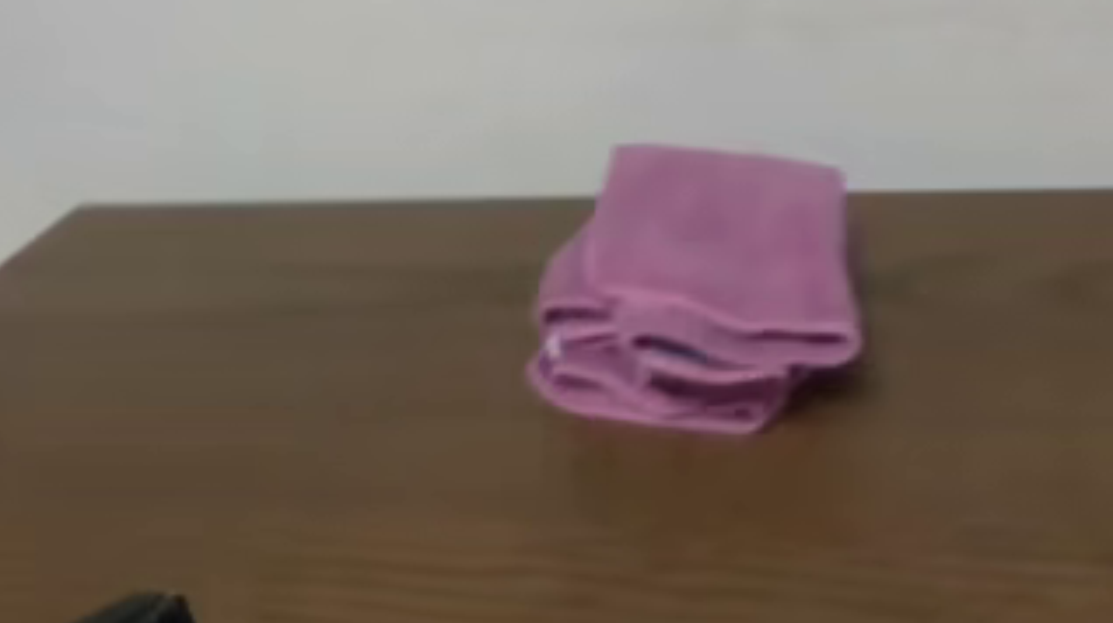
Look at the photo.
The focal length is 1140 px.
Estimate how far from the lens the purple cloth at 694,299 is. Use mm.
444 mm
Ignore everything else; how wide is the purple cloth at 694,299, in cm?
13.3 cm
